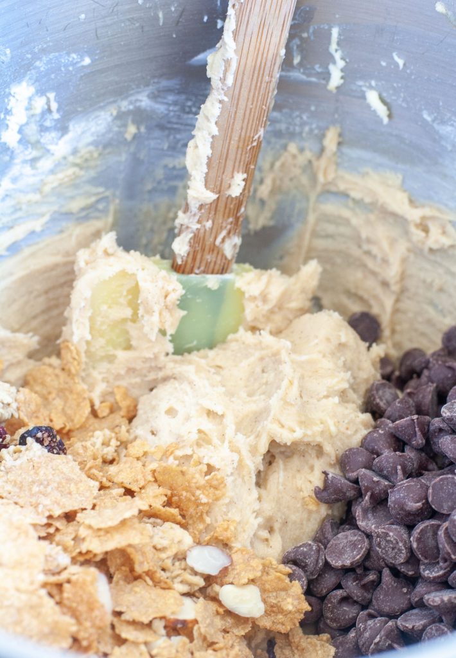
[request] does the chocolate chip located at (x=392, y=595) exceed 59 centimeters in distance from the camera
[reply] no
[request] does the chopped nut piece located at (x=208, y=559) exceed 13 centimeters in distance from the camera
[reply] yes
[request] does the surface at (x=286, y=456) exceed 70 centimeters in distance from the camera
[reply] no
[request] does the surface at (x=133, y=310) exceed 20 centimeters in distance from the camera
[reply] yes
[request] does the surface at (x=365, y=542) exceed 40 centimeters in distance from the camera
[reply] no
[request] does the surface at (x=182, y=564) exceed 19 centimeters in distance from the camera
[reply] yes
